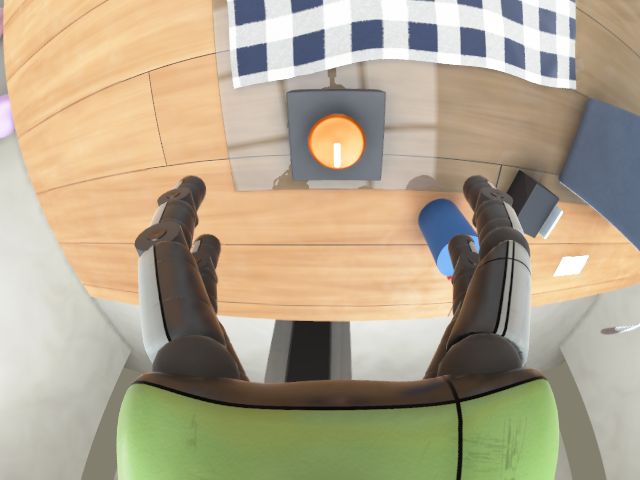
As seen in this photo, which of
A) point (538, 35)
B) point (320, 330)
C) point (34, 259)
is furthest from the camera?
point (34, 259)

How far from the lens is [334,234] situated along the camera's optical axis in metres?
0.359

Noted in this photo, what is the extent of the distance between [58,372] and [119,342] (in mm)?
859

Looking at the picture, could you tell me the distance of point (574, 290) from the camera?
42.0 centimetres

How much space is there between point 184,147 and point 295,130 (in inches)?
5.87

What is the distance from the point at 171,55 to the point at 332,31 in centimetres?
18.5

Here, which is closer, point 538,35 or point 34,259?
point 538,35

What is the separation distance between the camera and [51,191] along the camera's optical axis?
325 mm

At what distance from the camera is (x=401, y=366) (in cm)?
200.4

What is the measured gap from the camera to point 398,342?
5.831 feet

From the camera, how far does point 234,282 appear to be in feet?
1.389

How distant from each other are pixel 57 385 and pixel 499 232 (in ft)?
8.857

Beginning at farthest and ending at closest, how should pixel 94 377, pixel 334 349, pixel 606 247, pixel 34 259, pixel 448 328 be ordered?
pixel 94 377 → pixel 34 259 → pixel 334 349 → pixel 606 247 → pixel 448 328

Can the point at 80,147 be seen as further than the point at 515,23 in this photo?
Yes

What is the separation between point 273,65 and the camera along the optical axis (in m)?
0.232

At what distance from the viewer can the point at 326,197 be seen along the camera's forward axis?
0.327 meters

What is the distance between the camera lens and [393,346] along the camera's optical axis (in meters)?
1.810

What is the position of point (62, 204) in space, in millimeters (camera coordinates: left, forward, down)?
(504, 342, -69)

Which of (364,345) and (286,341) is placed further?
(364,345)

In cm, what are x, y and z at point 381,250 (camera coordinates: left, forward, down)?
(-8.8, 37.1, 1.5)

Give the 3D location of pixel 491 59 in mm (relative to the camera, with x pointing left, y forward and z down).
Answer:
(-192, 205, -202)

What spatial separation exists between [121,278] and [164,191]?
27.2 cm

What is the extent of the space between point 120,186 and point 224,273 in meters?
0.223
